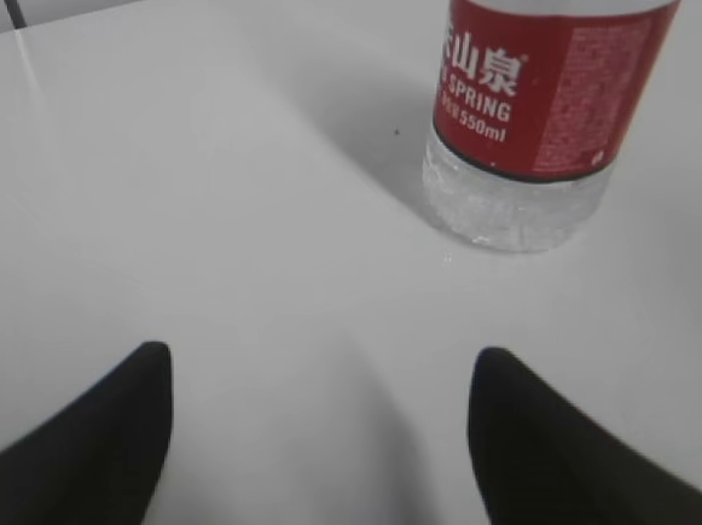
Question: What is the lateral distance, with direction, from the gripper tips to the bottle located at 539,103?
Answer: Probably 51 mm right.

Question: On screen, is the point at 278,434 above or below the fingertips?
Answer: The point at 278,434 appears below the fingertips in the picture.

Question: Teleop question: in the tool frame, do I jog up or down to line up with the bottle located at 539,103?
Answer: You'd move up.

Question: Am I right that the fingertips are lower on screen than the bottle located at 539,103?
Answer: Yes.

